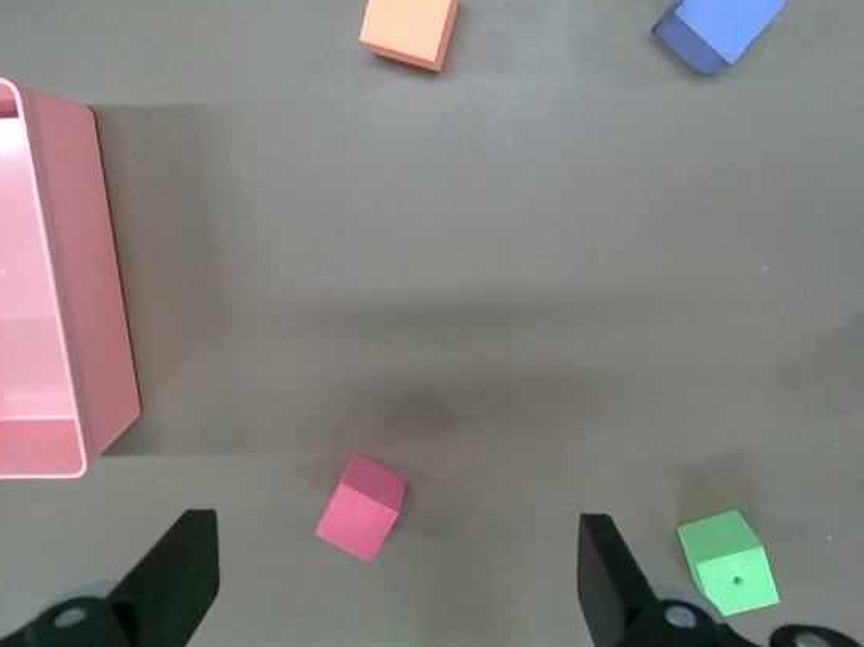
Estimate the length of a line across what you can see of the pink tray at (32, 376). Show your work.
Physical size ≈ 32.0 cm
Edges: (33, 92), (33, 477)
Size in the image = 477 - 92 = 385 px
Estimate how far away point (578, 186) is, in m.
0.54
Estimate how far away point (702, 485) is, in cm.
58.8
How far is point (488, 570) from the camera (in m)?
0.62
